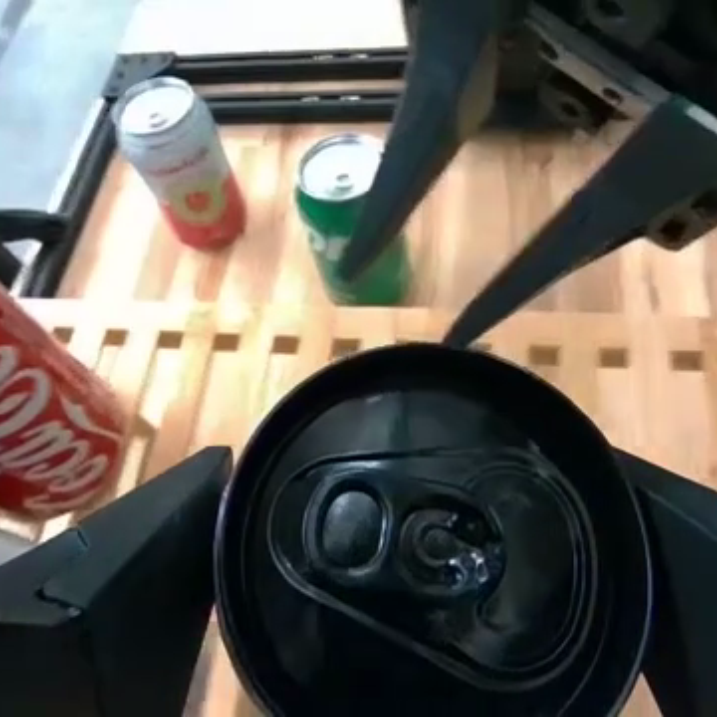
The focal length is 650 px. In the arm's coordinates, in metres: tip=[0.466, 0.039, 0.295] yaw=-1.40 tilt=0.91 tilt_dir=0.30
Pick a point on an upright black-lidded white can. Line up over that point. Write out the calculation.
Upright black-lidded white can: at (431, 538)
Going straight down, the gripper lands at: (412, 476)
Offset right in the picture ~ 0.003 m
Offset up in the picture ~ -0.017 m
Picture right, in the arm's axes = (cos(yaw), sin(yaw)) = (cos(-1.40), sin(-1.40)) = (0.170, -0.985)
Picture up, in the arm's axes = (-sin(yaw), cos(yaw)) = (0.985, 0.170)
Move = offset right * picture right + offset up * picture up = 0.003 * (0.170, -0.985) + (-0.017) * (0.985, 0.170) = (-0.016, -0.006) m
New position = tip + move = (0.466, 0.039) + (-0.016, -0.006) = (0.450, 0.033) m
Length of the move = sqrt((-0.016)**2 + (-0.006)**2) = 0.017 m
Lined up to begin with (within 0.02 m)? 0.017 < 0.02, so yes
